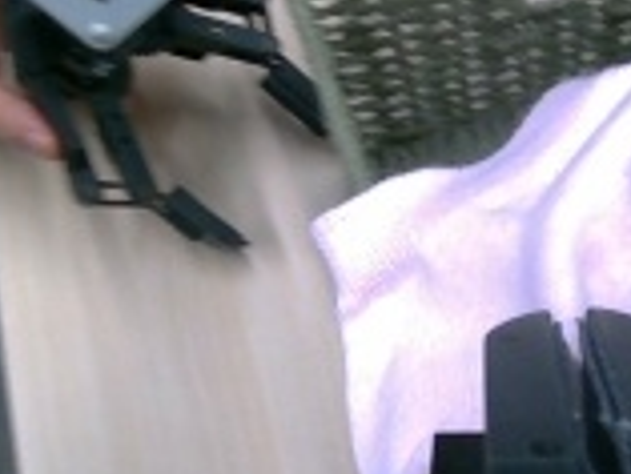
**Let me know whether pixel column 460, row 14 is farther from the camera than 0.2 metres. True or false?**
True.

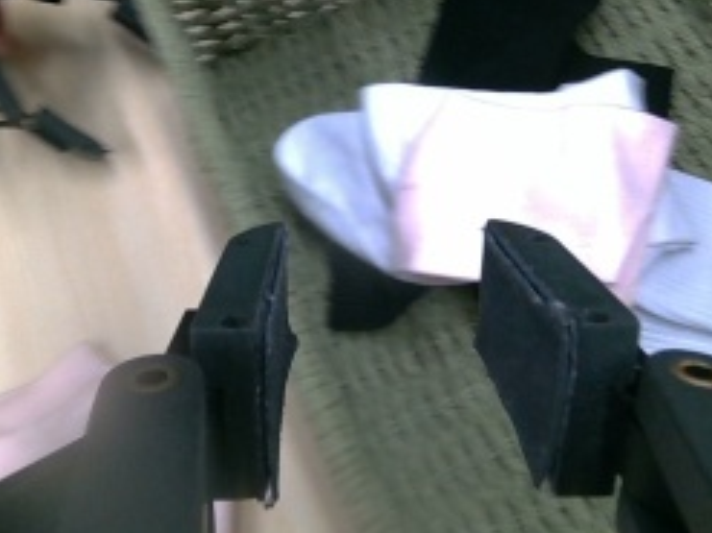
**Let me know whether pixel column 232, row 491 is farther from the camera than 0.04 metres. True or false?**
True.

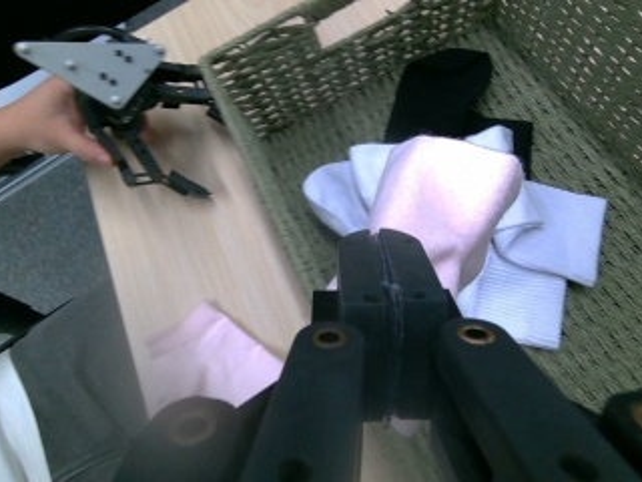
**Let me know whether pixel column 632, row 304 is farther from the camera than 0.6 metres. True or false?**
False.

